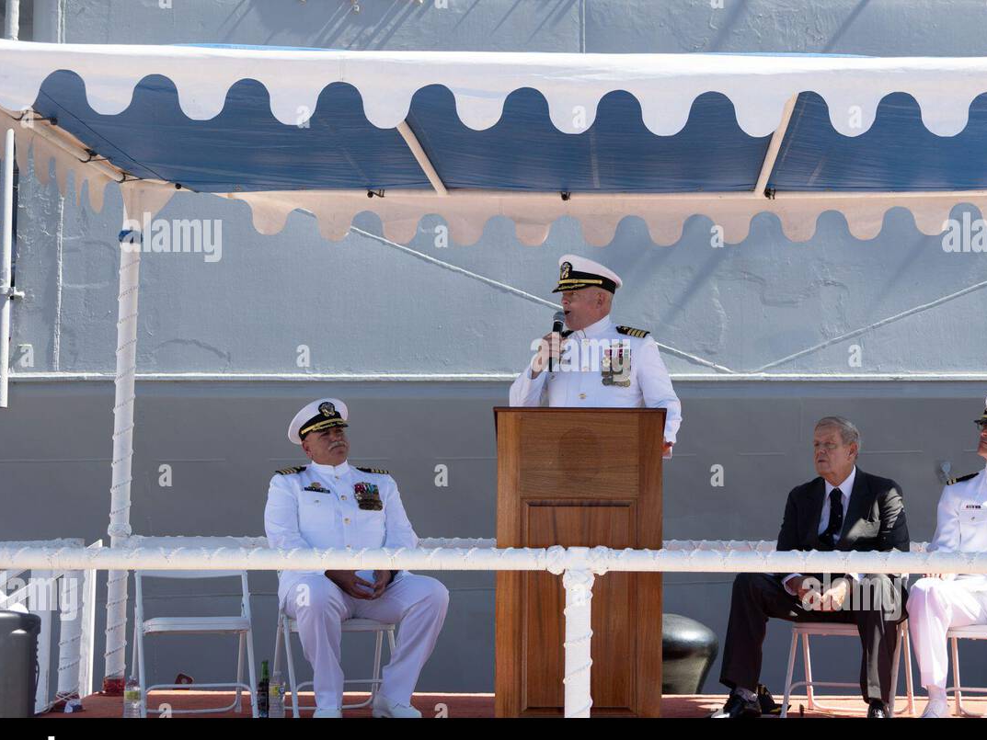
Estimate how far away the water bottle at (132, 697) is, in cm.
1109.4
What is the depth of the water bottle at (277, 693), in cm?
1143.7
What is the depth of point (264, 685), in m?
11.523
